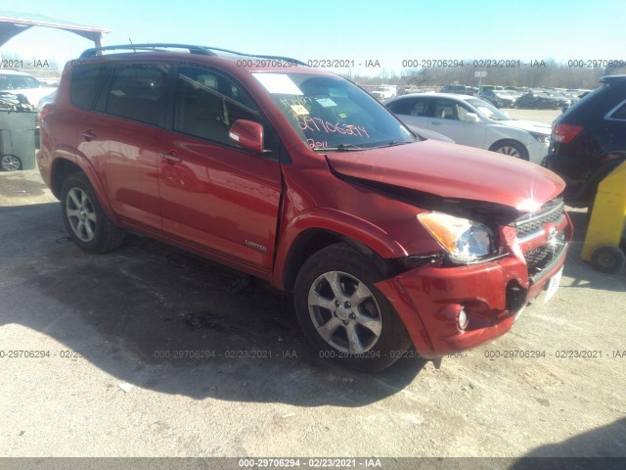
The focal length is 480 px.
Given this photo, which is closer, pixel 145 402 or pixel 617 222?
pixel 145 402

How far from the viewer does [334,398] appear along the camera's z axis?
9.32ft

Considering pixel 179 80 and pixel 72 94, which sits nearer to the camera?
pixel 179 80

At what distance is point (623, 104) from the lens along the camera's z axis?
5.39 meters

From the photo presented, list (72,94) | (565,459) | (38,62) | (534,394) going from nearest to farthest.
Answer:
(565,459) < (534,394) < (72,94) < (38,62)

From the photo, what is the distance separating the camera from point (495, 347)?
11.3ft

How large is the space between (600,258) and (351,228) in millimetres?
3374

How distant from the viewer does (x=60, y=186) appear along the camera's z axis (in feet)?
16.4

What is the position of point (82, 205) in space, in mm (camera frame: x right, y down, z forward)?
(-2237, -290, 4699)

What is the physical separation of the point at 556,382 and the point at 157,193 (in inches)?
125

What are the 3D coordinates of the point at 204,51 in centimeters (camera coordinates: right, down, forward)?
(-89, -151, 397)

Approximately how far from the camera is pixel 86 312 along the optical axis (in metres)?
3.69

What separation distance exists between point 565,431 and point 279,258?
1.93 meters

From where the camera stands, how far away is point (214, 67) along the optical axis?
3592 millimetres

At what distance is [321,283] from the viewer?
304 centimetres

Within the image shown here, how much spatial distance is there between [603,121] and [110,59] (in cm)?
524

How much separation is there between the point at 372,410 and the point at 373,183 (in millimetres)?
1293

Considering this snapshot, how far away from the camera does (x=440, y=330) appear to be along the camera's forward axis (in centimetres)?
259

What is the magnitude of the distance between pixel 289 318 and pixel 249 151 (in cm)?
132

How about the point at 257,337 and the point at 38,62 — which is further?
the point at 38,62

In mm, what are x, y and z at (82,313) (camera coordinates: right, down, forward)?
(-1751, 599, 3680)

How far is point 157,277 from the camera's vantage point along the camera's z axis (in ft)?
14.2

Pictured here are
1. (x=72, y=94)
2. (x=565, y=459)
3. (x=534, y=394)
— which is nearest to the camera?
(x=565, y=459)
